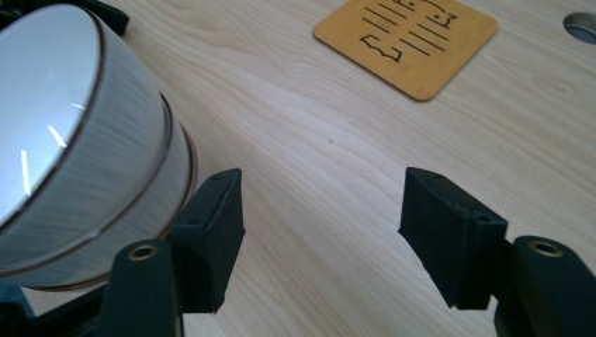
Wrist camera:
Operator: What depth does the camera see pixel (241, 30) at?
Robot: 12.8 inches
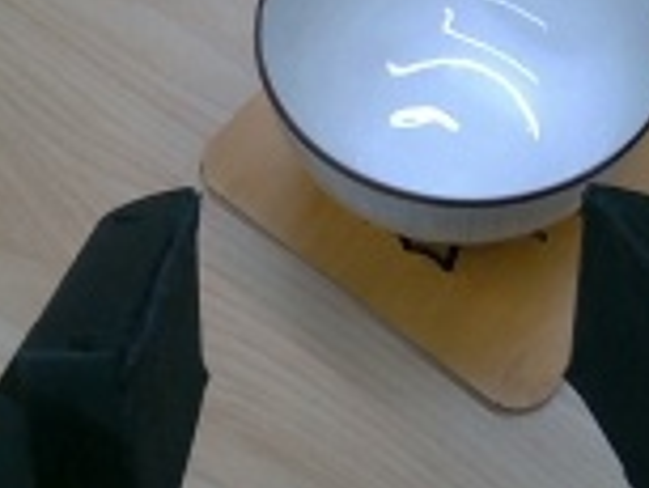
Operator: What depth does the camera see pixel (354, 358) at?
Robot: 11.5 inches
